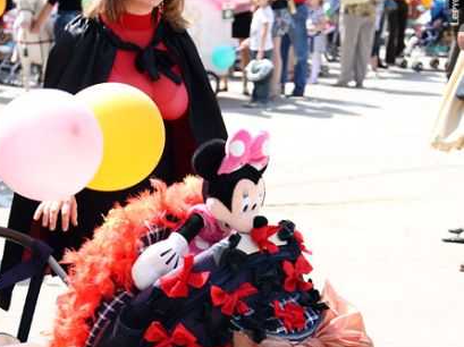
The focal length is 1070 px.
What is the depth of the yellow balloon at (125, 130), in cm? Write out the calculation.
Edges: (117, 82), (117, 192)
True size ≈ 32.6 cm
Size in the image = 192 − 82 = 110 px
Distance = focal length × true size ÷ size in the image = 1070 × 32.6 ÷ 110 = 317.1 cm
